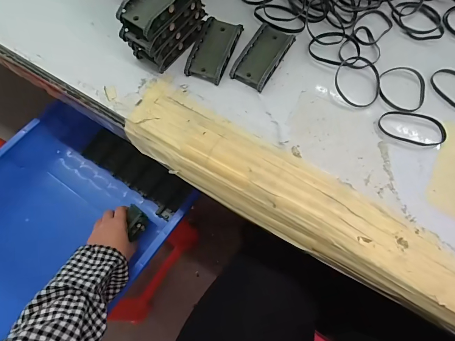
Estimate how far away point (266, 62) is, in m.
0.33
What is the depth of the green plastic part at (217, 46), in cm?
33.9
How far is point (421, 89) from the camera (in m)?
0.33
